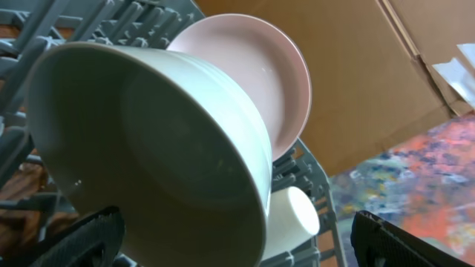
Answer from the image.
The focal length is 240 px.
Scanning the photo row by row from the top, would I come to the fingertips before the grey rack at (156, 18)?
No.
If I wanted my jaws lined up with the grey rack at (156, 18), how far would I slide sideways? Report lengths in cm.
From here, 14.2 centimetres left.
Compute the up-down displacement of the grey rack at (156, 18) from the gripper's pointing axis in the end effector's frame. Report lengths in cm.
Go 6.9 centimetres up.
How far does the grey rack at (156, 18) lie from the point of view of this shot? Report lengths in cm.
Roughly 41.3 centimetres from the viewpoint.
